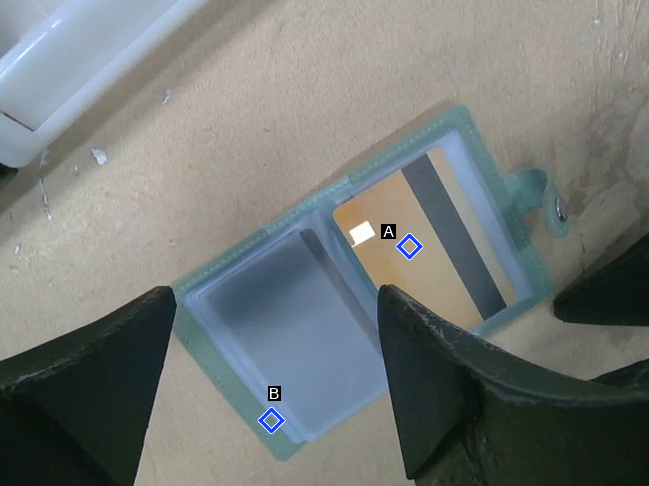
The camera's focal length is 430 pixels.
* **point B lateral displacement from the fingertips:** left 0.005m
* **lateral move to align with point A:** right 0.058m
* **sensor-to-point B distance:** 0.209m
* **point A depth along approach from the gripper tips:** 0.042m
